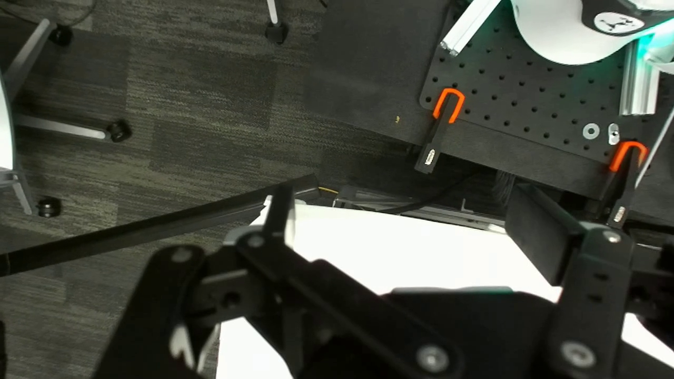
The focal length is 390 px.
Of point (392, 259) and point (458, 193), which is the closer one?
point (392, 259)

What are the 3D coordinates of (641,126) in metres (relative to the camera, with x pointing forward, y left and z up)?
(0.545, -0.426, 0.091)

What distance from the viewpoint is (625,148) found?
0.545 m

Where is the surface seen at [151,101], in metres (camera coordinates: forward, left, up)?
(1.475, 0.715, 0.341)

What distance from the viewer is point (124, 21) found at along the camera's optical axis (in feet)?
4.828

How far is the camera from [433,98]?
55.0 centimetres

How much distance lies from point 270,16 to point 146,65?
1.752ft

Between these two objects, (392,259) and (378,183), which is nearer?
(392,259)

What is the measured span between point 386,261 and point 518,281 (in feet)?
0.531

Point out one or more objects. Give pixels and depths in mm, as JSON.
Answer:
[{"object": "dark perforated plate", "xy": [527, 100], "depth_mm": 544}, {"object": "orange clamp", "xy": [449, 103], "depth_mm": 537}]

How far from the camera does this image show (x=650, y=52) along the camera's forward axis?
1.679ft

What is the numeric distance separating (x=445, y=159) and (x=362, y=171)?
0.299m

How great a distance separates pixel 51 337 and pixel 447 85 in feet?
6.014

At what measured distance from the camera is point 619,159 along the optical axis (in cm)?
55.0

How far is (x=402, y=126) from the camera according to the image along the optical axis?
0.565 m

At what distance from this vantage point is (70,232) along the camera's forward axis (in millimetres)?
1544

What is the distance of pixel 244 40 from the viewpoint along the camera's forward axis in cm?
142.2
